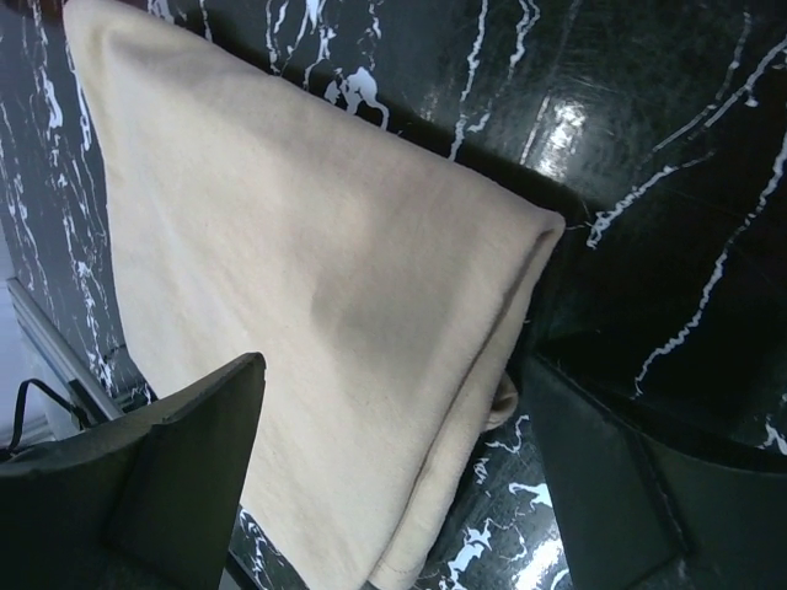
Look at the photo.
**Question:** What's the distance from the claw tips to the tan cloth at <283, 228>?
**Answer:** Around 6.0 cm, I'd say.

